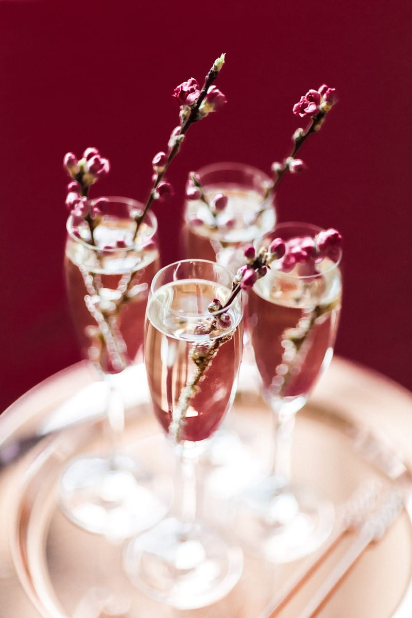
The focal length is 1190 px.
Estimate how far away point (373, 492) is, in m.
0.736
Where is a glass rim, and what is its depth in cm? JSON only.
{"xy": [115, 248], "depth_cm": 64.2}
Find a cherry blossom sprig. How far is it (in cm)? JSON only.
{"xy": [219, 325], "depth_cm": 59.5}
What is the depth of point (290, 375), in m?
0.671
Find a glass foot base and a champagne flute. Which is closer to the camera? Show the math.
Glass foot base: pixel (183, 563), depth ≈ 71.1 cm
Champagne flute: pixel (189, 421), depth ≈ 62.6 cm
Comparison: 62.6 < 71.1
Closer to the camera: champagne flute
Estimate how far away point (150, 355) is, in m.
0.616
